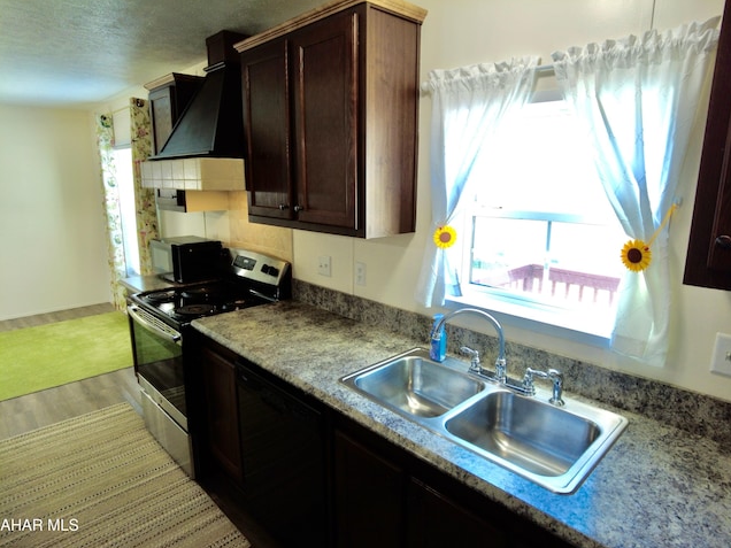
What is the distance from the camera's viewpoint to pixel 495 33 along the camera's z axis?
61.3 inches

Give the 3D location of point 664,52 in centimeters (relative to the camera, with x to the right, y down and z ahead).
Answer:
(80, -60, 118)

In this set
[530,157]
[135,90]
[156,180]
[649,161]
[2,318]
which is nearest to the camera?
[649,161]

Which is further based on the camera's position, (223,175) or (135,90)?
(135,90)

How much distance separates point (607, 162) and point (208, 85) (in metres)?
2.25

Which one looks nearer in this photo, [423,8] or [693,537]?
[693,537]

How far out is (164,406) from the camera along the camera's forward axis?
2.55 m

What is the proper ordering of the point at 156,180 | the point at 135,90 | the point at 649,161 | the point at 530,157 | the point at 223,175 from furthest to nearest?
the point at 135,90, the point at 156,180, the point at 223,175, the point at 530,157, the point at 649,161

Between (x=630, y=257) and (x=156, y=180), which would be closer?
(x=630, y=257)

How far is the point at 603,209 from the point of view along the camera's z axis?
148cm

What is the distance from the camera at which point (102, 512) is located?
7.24ft

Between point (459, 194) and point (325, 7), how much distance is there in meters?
0.87

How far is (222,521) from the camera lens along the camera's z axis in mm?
2147

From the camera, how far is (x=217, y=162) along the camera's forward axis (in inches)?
91.1

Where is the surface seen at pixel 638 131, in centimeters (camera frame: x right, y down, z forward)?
(77, -40, 124)

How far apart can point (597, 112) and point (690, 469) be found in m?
1.00

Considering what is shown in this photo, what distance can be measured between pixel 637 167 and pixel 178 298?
243 cm

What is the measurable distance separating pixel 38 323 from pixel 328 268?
4.54 m

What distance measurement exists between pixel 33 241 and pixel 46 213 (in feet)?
1.23

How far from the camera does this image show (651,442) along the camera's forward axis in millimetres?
1208

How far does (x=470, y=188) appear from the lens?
66.3 inches

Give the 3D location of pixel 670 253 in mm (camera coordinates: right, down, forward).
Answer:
(872, -59, 1253)

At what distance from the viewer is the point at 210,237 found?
3504 millimetres
